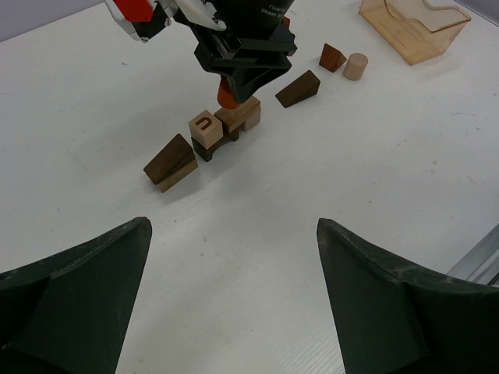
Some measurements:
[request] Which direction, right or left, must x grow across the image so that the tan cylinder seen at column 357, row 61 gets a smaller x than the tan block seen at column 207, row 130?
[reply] left
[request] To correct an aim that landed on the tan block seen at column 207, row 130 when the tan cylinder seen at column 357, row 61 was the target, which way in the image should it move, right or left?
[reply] right
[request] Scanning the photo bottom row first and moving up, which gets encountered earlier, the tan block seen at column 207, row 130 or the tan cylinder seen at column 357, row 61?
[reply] the tan block
